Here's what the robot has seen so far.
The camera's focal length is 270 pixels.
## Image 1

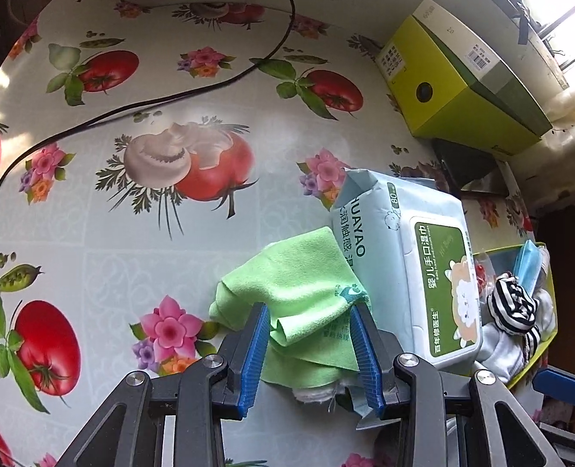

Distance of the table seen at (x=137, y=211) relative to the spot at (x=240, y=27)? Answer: 259 millimetres
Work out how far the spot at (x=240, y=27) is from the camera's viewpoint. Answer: 252 millimetres
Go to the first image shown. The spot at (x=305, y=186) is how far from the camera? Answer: 204 millimetres
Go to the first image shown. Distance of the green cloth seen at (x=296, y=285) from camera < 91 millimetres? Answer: No
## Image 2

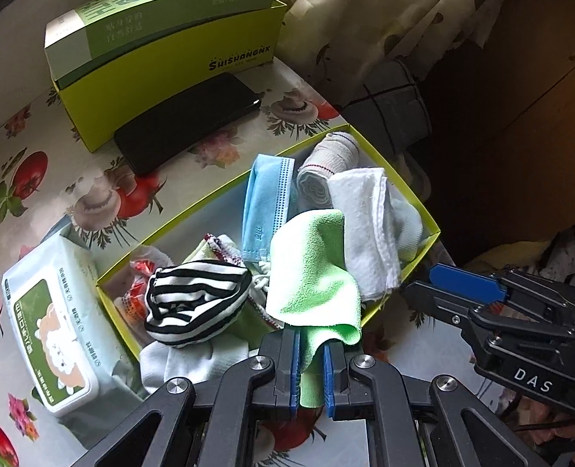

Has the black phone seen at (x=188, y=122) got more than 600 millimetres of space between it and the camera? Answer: No
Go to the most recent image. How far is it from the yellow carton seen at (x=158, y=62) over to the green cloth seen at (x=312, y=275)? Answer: 256 millimetres
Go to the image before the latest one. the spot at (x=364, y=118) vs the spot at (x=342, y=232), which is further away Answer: The spot at (x=364, y=118)
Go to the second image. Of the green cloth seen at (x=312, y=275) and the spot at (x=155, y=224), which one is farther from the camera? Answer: The spot at (x=155, y=224)
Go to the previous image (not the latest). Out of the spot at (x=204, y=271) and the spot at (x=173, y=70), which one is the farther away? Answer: The spot at (x=173, y=70)
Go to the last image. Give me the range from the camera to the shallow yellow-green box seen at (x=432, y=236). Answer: 241 millimetres
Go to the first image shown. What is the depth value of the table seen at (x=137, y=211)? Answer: 161 millimetres
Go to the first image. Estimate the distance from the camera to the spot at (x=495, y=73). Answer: 159 millimetres
